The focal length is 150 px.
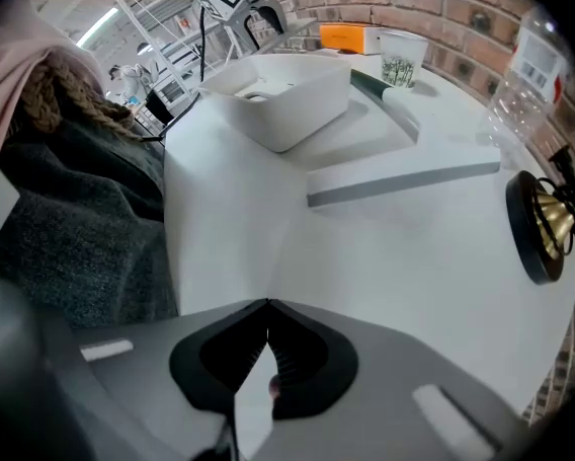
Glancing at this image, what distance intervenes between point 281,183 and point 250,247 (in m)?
0.065

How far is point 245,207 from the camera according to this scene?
142 mm

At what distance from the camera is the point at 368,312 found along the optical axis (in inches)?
3.77

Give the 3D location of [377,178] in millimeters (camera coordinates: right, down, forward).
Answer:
(66, -37, 102)

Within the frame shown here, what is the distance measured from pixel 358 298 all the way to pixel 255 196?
123 millimetres

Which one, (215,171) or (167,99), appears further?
(167,99)

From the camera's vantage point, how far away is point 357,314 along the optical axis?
97mm

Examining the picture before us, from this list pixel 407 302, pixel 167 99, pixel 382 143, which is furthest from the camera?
pixel 167 99

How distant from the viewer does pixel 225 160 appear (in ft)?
0.547

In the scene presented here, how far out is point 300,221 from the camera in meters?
0.126

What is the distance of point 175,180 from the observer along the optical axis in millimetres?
180

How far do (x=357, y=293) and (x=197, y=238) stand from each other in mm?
154

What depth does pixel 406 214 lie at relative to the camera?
107 millimetres

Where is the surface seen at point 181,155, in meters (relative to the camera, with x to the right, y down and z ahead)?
(-0.168, -0.121, 0.196)

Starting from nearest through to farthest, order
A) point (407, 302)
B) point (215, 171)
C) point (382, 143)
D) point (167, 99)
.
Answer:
point (407, 302), point (382, 143), point (215, 171), point (167, 99)

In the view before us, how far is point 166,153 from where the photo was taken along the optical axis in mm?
212

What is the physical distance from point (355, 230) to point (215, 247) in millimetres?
125

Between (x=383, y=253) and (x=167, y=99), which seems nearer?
(x=383, y=253)

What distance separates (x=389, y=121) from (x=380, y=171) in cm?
9.3

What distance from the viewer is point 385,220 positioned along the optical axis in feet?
0.359

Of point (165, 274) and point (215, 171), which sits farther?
point (215, 171)

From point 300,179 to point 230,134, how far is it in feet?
0.433

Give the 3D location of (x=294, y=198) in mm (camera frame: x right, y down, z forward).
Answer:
(6, -28, 133)
